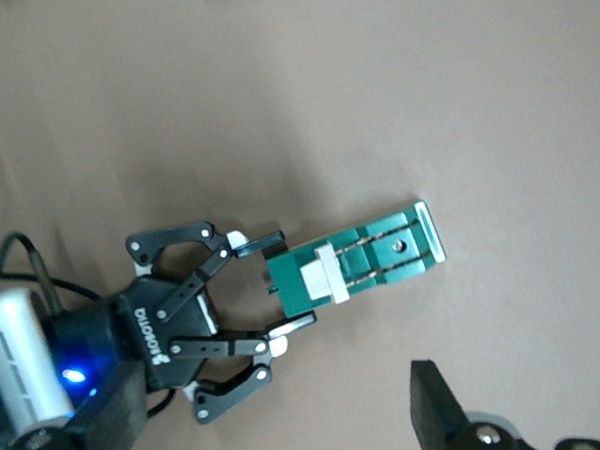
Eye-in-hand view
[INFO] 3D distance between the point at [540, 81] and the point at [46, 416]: 14.7 inches.
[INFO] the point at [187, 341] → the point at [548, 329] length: 10.2 inches.
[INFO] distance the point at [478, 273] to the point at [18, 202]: 14.5 inches.
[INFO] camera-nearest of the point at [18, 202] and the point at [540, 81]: The point at [540, 81].
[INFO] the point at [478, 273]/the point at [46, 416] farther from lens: The point at [478, 273].
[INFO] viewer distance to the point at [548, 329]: 13.0 inches.
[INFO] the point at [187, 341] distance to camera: 12.2 inches.
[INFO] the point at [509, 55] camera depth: 12.7 inches.
